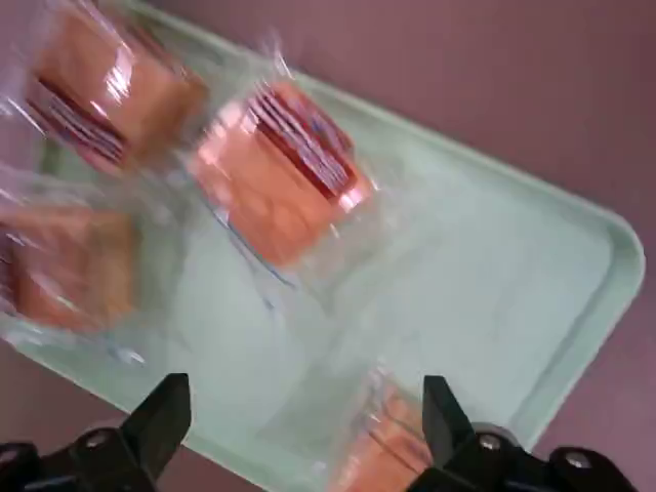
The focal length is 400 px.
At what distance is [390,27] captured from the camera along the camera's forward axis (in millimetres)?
229

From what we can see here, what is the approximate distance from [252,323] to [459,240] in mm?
146

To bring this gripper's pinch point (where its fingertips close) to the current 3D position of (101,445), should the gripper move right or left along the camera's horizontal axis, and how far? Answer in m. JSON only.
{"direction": "left", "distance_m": 0.046}

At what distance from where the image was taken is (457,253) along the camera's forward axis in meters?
0.24

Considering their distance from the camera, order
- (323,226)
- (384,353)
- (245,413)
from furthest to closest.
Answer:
1. (245,413)
2. (384,353)
3. (323,226)

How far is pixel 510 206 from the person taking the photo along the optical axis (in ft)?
0.75

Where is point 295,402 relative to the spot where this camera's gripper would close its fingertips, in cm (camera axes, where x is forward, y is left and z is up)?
(11.9, 1.5, -5.4)

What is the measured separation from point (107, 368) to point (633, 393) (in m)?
0.35

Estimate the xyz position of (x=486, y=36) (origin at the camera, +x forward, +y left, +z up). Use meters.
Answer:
(0.220, -0.087, 0.120)

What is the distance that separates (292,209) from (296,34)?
11.5cm

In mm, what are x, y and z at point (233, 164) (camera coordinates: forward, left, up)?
(207, 50, 45)

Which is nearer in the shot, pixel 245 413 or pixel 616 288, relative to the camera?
pixel 616 288

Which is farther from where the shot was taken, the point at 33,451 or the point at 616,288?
the point at 616,288

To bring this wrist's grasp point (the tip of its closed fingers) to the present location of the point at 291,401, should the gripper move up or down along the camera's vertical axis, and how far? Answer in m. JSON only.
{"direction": "down", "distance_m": 0.053}

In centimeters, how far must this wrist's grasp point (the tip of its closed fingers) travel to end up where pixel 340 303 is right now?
10.4

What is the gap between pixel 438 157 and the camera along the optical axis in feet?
0.76

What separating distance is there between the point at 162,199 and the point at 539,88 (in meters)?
0.24

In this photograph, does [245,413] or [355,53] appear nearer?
[355,53]

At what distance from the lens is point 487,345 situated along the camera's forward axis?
24.3cm

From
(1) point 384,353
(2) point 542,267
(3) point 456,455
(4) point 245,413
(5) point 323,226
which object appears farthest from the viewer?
(4) point 245,413

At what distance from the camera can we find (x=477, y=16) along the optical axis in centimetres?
21.9

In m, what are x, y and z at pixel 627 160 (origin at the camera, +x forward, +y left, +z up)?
(0.216, -0.163, 0.050)

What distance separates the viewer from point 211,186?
0.21 metres

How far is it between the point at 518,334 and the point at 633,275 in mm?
70

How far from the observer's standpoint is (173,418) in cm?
12.7

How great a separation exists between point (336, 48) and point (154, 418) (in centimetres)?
21.6

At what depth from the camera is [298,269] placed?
26.0cm
